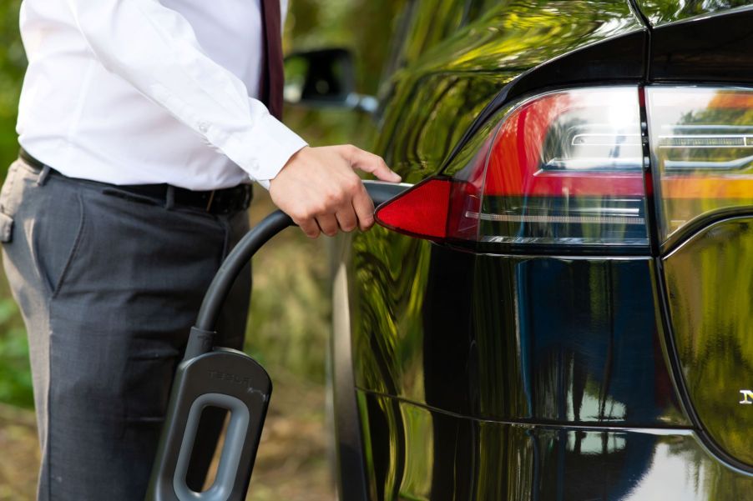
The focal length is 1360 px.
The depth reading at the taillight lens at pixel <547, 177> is 1.48 metres.
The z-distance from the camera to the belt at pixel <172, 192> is 1.76 metres.
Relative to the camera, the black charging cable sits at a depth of 1.60 metres.
